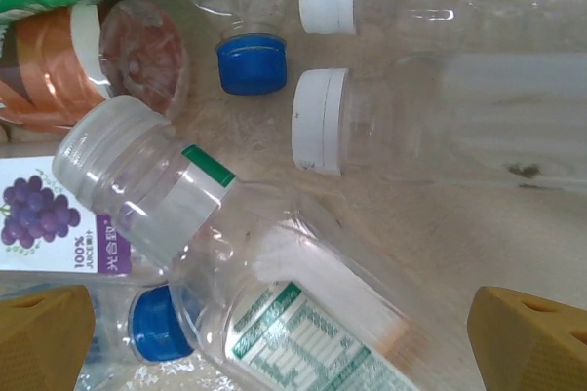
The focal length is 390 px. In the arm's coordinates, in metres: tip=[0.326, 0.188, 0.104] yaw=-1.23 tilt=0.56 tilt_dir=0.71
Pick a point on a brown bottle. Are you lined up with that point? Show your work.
Brown bottle: pixel (65, 65)
Spot straight below the gripper: (293, 286)
Gap right in the image ≈ -0.089 m
Gap up in the image ≈ 0.074 m
Image right, in the arm's axes = (cos(yaw), sin(yaw)) = (cos(-1.23), sin(-1.23)) = (0.334, -0.942)
Image up, in the arm's axes = (-sin(yaw), cos(yaw)) = (0.942, 0.334)
Move = gap right * image right + gap up * image up = -0.089 * (0.334, -0.942) + 0.074 * (0.942, 0.334) = (0.040, 0.109) m
Target = tip + move = (0.326, 0.188) + (0.040, 0.109) = (0.366, 0.297) m
Length of the move = sqrt(0.040^2 + 0.109^2) = 0.116 m
Lined up (within 0.02 m)? 0.116 >= 0.02, so no
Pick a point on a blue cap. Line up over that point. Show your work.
Blue cap: pixel (251, 64)
Spot straight below the gripper: (293, 286)
Gap right in the image ≈ -0.028 m
Gap up in the image ≈ 0.081 m
Image right, in the arm's axes = (cos(yaw), sin(yaw)) = (cos(-1.23), sin(-1.23)) = (0.334, -0.942)
Image up, in the arm's axes = (-sin(yaw), cos(yaw)) = (0.942, 0.334)
Move = gap right * image right + gap up * image up = -0.028 * (0.334, -0.942) + 0.081 * (0.942, 0.334) = (0.067, 0.053) m
Target = tip + move = (0.326, 0.188) + (0.067, 0.053) = (0.393, 0.241) m
Length of the move = sqrt(0.067^2 + 0.053^2) = 0.085 m
Lined up already (within 0.02 m)? 0.085 >= 0.02, so no
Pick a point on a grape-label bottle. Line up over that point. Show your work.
Grape-label bottle: pixel (36, 221)
Spot straight below the gripper: (293, 286)
Gap right in the image ≈ -0.129 m
Gap up in the image ≈ 0.012 m
Image right, in the arm's axes = (cos(yaw), sin(yaw)) = (cos(-1.23), sin(-1.23)) = (0.334, -0.942)
Image up, in the arm's axes = (-sin(yaw), cos(yaw)) = (0.942, 0.334)
Move = gap right * image right + gap up * image up = -0.129 * (0.334, -0.942) + 0.012 * (0.942, 0.334) = (-0.032, 0.126) m
Target = tip + move = (0.326, 0.188) + (-0.032, 0.126) = (0.294, 0.314) m
Length of the move = sqrt((-0.032)^2 + 0.126^2) = 0.130 m
Lined up already (within 0.02 m)? 0.130 >= 0.02, so no
